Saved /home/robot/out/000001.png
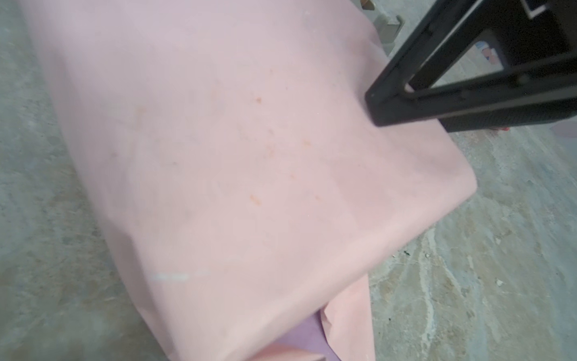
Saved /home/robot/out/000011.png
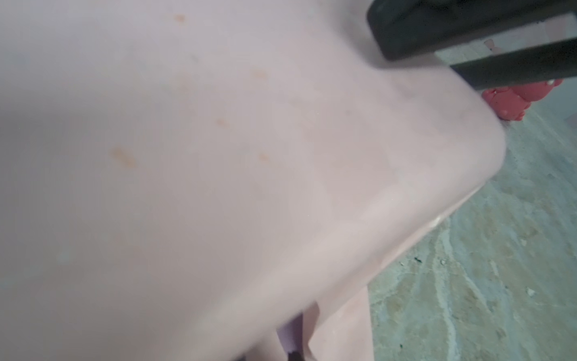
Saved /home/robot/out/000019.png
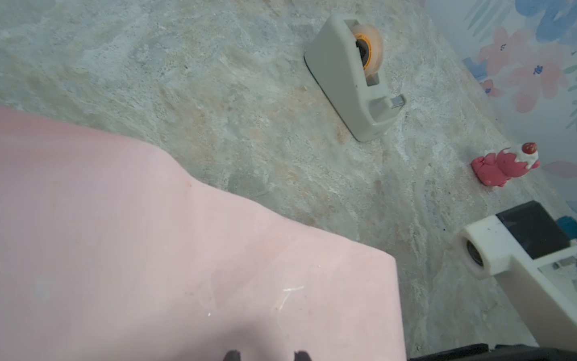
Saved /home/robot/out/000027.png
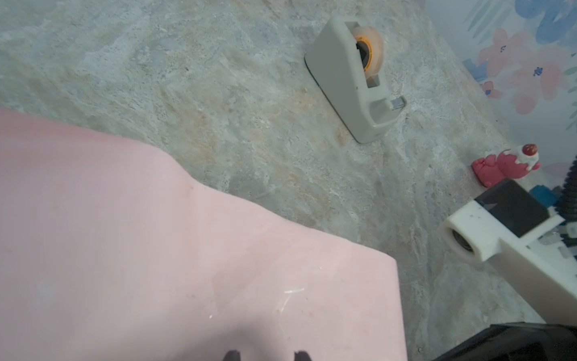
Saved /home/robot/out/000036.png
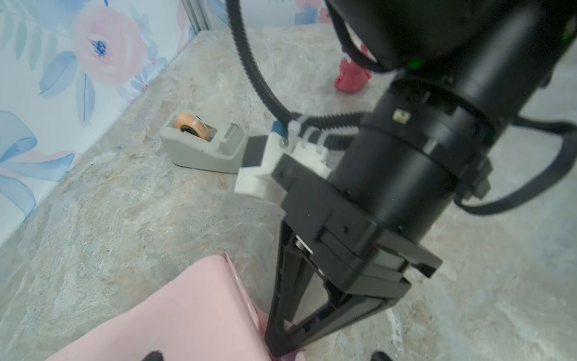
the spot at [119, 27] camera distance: 0.530 m
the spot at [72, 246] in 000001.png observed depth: 0.111 m
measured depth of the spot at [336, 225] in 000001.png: 0.081 m
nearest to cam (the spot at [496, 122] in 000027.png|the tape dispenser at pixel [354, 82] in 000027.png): the tape dispenser at pixel [354, 82] in 000027.png
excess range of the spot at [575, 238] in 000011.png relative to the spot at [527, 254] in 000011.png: 0.045 m
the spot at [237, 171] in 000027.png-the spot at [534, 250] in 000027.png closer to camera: the spot at [534, 250] in 000027.png
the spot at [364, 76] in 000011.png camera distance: 0.074 m
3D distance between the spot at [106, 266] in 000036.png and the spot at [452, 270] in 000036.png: 0.360 m
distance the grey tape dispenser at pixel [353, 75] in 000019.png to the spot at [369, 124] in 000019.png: 0.048 m
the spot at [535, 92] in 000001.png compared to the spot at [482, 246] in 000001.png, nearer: the spot at [535, 92] in 000001.png
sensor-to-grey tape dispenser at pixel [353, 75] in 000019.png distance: 0.288 m
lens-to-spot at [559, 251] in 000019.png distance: 0.165 m
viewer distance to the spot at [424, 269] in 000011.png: 0.161 m
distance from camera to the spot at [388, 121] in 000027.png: 0.301 m
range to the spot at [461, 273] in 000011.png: 0.173 m
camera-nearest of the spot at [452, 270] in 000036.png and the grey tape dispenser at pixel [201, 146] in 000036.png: the spot at [452, 270] in 000036.png
